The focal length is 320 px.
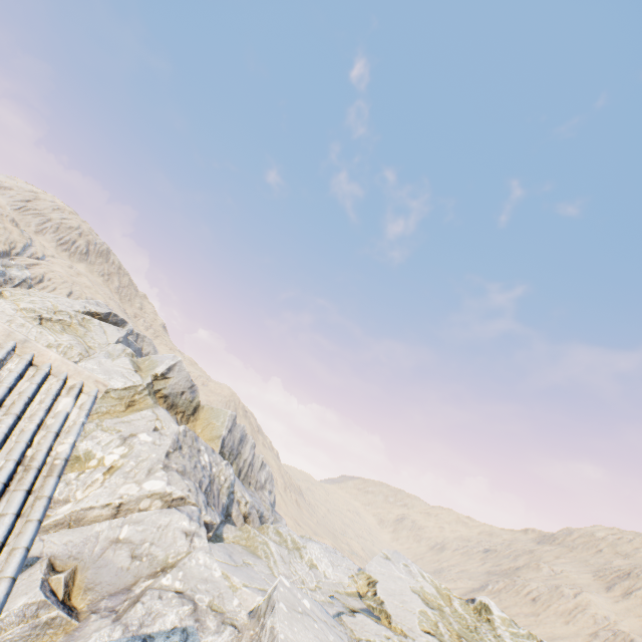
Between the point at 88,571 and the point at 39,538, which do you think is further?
the point at 39,538

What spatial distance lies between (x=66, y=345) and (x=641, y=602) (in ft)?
301

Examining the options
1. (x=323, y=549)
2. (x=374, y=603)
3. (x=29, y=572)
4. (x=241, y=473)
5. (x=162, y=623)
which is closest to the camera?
(x=162, y=623)

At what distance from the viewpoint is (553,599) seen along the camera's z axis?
181 feet

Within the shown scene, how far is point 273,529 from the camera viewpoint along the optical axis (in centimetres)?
1992

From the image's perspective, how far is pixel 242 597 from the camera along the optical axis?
1145cm

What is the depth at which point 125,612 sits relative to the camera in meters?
8.24

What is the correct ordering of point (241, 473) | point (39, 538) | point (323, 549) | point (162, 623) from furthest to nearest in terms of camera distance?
point (241, 473) > point (323, 549) > point (39, 538) > point (162, 623)

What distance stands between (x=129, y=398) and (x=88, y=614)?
15.4 metres

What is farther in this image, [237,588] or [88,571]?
[237,588]

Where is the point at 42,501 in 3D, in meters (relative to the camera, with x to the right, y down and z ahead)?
(-2.39, 1.55, 2.76)

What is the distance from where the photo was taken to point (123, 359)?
23719 millimetres

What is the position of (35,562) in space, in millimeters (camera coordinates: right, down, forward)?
(-8648, 7310, 9727)

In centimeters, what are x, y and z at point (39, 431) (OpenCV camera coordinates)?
(-270, 106, 308)

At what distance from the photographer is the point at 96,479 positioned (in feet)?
41.5

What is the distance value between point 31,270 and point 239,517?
59.3m

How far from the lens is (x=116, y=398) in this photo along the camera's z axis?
70.5 ft

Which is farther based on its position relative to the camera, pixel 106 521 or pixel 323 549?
pixel 323 549

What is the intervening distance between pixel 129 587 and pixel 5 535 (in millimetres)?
9679

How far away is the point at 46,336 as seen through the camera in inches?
985

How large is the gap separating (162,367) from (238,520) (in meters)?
12.0

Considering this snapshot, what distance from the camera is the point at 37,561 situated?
384 inches

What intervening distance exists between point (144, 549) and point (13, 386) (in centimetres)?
1036
